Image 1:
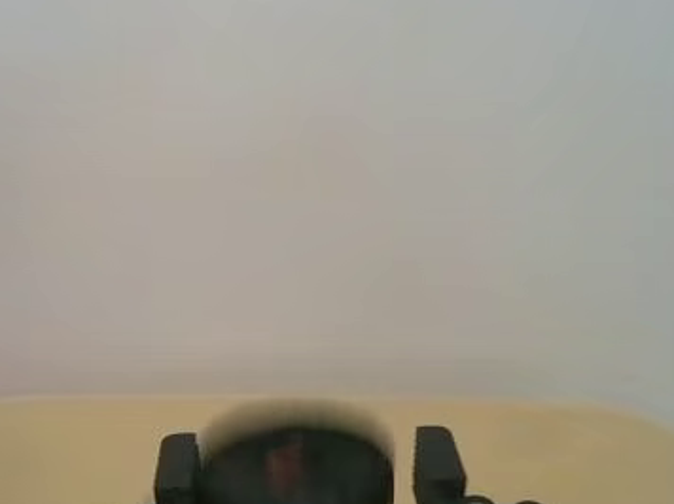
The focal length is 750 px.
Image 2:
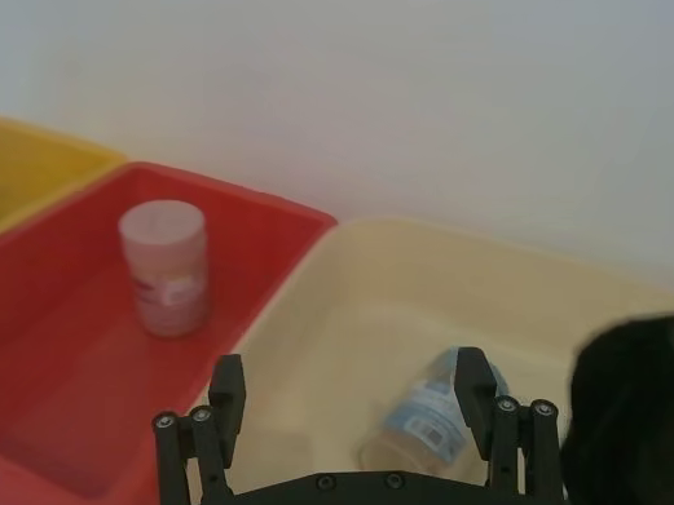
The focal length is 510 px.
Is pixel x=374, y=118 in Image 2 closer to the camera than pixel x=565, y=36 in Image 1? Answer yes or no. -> No
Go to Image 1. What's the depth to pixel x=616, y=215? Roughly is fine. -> 325 mm
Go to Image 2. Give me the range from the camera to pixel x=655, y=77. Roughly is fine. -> 276 mm
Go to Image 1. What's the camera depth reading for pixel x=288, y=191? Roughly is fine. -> 336 mm
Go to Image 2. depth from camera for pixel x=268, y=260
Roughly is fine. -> 364 mm
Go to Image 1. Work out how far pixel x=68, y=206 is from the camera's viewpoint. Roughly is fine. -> 350 mm
